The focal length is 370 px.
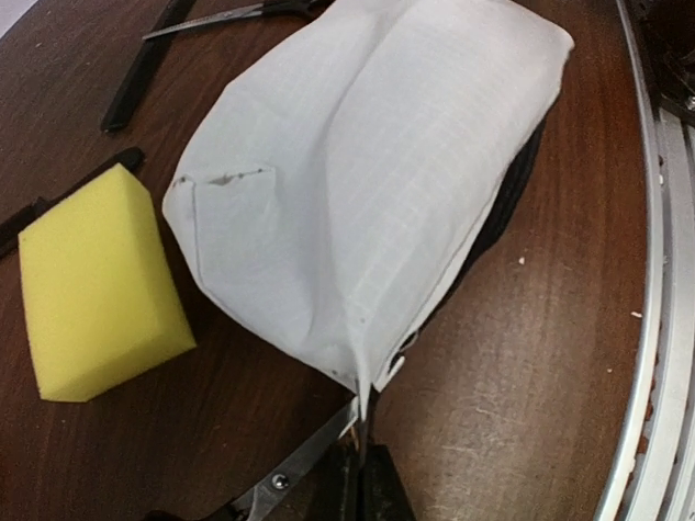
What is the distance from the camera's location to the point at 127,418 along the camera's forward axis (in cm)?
13.4

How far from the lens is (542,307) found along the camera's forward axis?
14.4 centimetres

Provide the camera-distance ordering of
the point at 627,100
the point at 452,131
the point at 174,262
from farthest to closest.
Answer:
the point at 627,100 > the point at 174,262 > the point at 452,131

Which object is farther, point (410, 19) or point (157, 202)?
point (157, 202)

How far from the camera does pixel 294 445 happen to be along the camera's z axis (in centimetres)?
13.0

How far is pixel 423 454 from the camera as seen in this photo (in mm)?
126

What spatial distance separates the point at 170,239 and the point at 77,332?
2.47 inches

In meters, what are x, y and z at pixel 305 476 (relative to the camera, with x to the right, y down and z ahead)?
(-0.016, 0.083, 0.125)

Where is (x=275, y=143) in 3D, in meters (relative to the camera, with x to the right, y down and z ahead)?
(-0.024, -0.039, 0.118)

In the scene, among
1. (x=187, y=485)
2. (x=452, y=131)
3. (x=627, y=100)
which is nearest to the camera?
(x=452, y=131)

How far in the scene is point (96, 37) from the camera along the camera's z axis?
23.5cm

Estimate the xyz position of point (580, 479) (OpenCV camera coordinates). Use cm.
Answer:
(9.9, 9.3, 11.7)

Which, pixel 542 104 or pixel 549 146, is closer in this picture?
pixel 542 104

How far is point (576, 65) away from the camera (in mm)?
198

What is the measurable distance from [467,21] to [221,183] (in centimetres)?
10.8

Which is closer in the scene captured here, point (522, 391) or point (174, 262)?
point (522, 391)

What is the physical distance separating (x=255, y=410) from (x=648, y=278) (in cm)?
19.7

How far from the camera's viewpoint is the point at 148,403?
13.6cm

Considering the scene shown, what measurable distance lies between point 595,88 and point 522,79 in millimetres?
141

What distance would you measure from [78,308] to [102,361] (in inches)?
0.97

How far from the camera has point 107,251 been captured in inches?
4.97

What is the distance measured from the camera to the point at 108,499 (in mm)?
120

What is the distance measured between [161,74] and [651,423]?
345 millimetres
